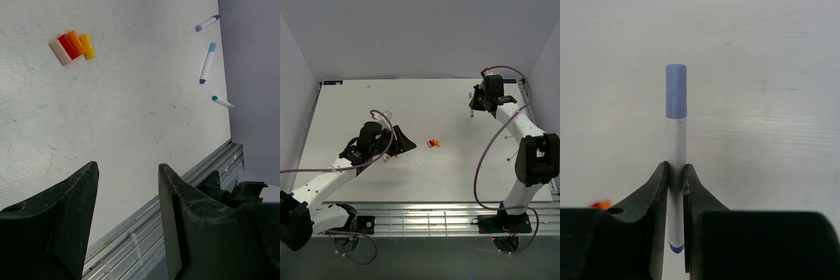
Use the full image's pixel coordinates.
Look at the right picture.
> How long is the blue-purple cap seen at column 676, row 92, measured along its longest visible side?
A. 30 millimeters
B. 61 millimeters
A
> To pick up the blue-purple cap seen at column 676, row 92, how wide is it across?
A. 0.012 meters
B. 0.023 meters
A
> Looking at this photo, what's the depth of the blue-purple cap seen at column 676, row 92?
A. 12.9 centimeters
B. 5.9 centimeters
A
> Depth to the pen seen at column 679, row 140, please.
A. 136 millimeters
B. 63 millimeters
A
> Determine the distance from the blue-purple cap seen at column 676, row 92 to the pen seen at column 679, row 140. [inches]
1.1 inches.
